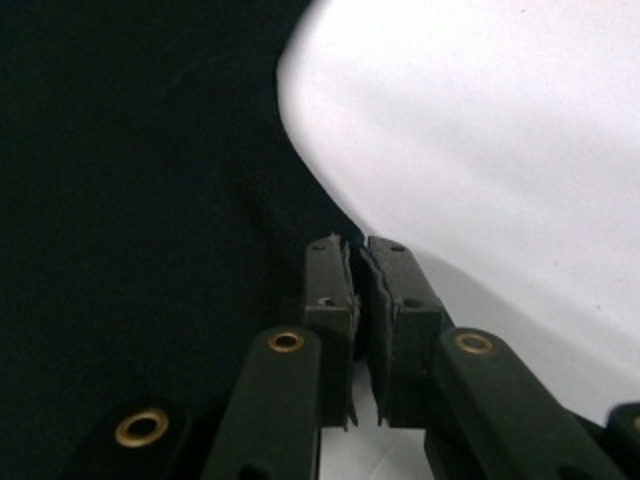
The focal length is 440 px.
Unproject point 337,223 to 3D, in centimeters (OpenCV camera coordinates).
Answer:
(0.4, -0.4, 9.8)

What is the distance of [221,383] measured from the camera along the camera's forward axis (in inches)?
3.41

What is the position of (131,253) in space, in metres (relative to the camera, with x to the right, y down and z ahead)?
(-0.044, 0.003, 0.100)

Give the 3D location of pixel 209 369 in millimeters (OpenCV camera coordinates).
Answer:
(-23, 26, 88)

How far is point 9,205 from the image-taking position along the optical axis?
11.9 cm

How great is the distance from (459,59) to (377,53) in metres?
0.027

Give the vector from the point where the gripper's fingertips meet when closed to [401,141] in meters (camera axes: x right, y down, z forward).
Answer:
(0.018, -0.036, 0.019)

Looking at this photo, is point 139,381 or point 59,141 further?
point 59,141

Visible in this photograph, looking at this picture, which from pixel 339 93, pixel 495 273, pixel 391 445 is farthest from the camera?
pixel 339 93

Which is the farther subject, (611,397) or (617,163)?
(617,163)

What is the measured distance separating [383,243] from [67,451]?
78mm

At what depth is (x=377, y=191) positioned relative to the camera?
4.97 inches

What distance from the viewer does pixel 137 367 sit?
0.089 metres

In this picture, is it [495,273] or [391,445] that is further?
[495,273]

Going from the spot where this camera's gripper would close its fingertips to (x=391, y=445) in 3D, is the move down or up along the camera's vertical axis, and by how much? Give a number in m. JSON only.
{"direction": "down", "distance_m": 0.037}

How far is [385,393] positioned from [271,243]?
3.9cm

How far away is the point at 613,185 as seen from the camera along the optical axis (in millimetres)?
117

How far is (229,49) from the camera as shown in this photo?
139 millimetres

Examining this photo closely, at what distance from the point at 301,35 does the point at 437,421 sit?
13.4 cm

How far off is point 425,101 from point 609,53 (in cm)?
5.7

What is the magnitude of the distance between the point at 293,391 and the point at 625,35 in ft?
0.486

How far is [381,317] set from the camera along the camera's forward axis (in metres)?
0.082

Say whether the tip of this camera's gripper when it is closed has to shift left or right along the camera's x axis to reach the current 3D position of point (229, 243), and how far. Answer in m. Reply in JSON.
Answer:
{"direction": "left", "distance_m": 0.026}

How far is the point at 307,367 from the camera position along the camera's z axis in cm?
6.5

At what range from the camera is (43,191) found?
0.119 m

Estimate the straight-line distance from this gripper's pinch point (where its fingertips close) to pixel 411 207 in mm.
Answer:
27

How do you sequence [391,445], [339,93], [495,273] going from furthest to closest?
1. [339,93]
2. [495,273]
3. [391,445]
